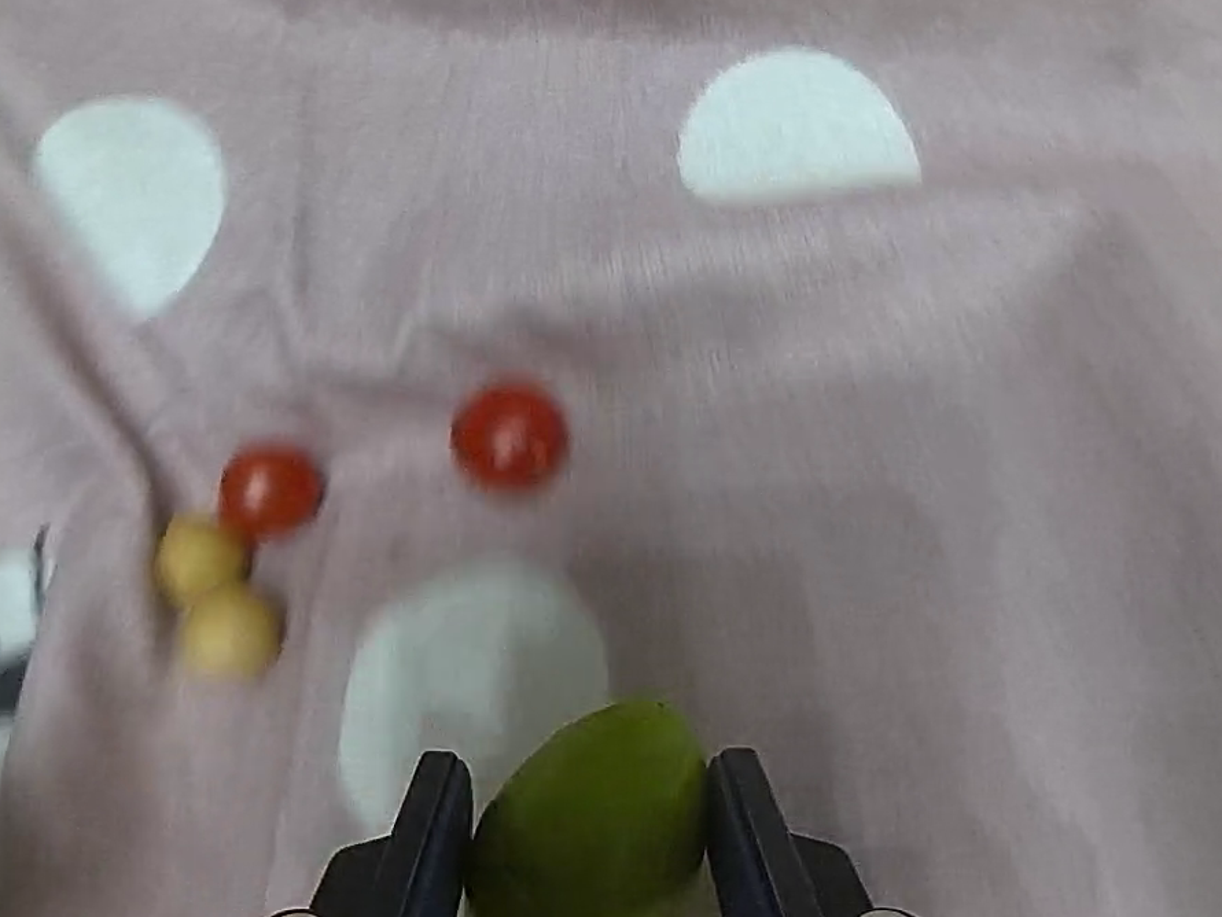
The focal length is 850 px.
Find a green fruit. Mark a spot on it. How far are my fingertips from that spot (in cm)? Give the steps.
Where the fingertips would meet: pixel (596, 788), depth: about 12.9 cm
Green fruit: pixel (582, 862), depth: about 10.2 cm
Forward = object depth - fingertip depth = 10.2 - 12.9 = -2.7 cm
Right of the fingertips: about -0.2 cm
Down from the fingertips: about 0.2 cm
Straight-line distance = sqrt(forward^2 + right^2 + down^2) = sqrt((-2.7)^2 + (-0.2)^2 + 0.2^2) = 2.7 cm
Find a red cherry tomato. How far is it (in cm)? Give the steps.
Pixel: (507, 435)
Edge pixels: (452, 435), (567, 435)
Span in pixels = 567 - 452 = 115 px
True span: about 2.8 cm
Depth = focal length * true span / span in pixels = 850 * 2.8 / 115 = 20.7 cm
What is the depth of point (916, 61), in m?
0.203
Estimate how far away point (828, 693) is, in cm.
15.7
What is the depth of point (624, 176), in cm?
21.4
